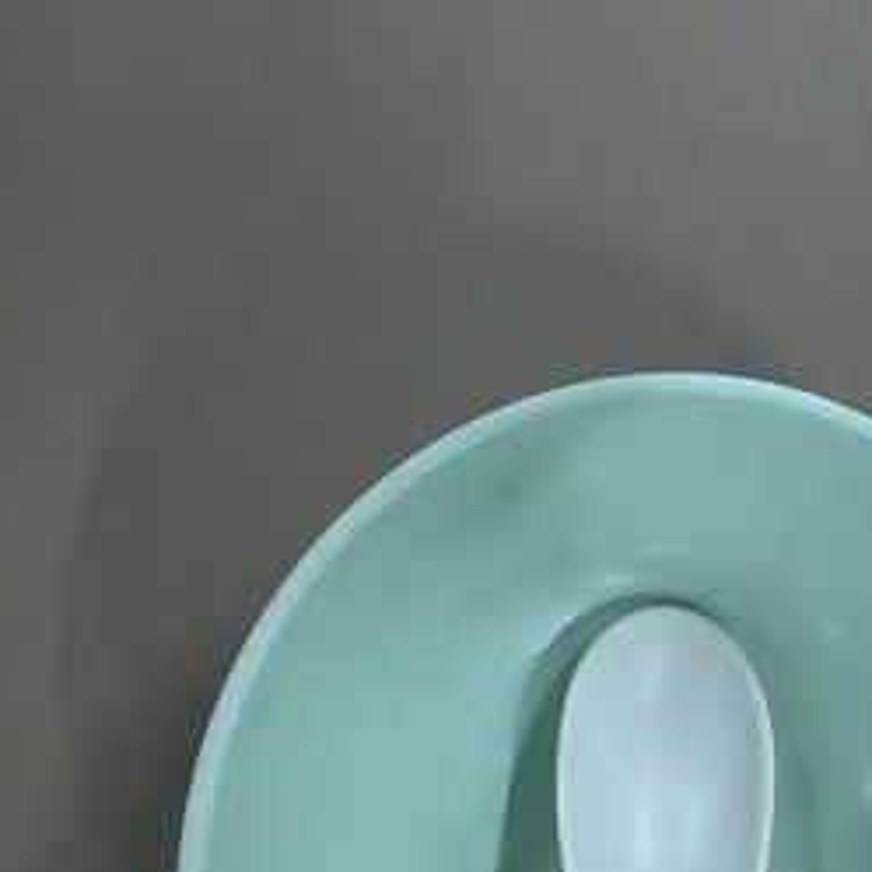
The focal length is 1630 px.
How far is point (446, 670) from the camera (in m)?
0.26
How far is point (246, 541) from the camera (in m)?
0.27
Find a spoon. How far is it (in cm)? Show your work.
Location: (670, 733)
Edges: (562, 835), (768, 835)
Span in the image = 768 - 562 = 206 px
Actual span ~ 3.3 cm
Distance from the camera = focal length * actual span / span in the image = 1630 * 3.3 / 206 = 26.1 cm
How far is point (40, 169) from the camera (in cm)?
27.0
